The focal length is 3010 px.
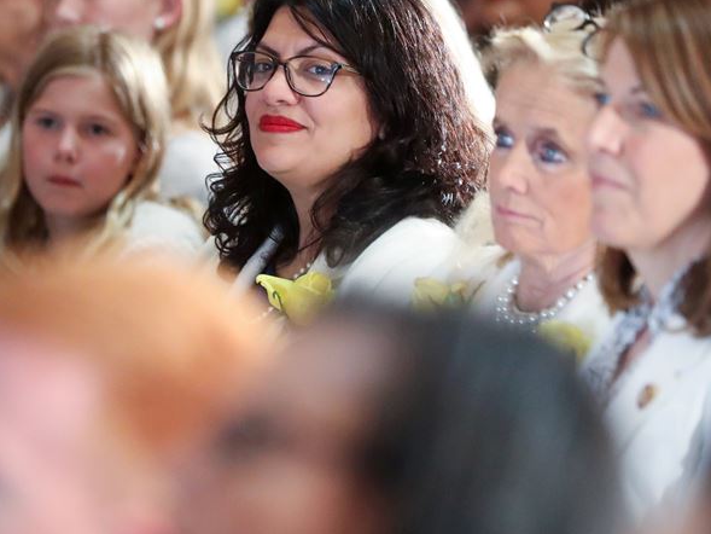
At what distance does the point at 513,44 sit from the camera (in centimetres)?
343

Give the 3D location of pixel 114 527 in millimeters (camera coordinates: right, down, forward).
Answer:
(-130, 140, 1619)

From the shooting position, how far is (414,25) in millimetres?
4291

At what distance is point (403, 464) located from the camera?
1544 millimetres

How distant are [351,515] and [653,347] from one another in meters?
1.38

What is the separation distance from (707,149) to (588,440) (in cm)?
127

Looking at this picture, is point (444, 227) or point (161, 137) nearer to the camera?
point (444, 227)

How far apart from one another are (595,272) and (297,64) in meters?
1.15

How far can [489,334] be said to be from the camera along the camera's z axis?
1.60 metres

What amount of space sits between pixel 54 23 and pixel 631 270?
167 inches

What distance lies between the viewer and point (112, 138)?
5739mm

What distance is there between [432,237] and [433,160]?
0.23 m

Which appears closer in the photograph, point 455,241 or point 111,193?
point 455,241

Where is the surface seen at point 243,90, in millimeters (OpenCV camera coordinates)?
(-169, -266, 4526)

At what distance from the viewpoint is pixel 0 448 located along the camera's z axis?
162cm

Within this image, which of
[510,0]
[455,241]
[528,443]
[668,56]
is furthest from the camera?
[510,0]

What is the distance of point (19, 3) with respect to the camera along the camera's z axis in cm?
788

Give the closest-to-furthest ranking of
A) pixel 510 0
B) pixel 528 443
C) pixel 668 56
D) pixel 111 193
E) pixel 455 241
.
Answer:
pixel 528 443 → pixel 668 56 → pixel 455 241 → pixel 111 193 → pixel 510 0

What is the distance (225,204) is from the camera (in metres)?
4.73

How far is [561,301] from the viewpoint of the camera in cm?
335

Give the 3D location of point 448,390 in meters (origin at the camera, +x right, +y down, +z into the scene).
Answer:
(0.05, 0.06, 1.55)

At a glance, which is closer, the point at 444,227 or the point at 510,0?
the point at 444,227

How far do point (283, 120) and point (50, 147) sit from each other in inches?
59.7
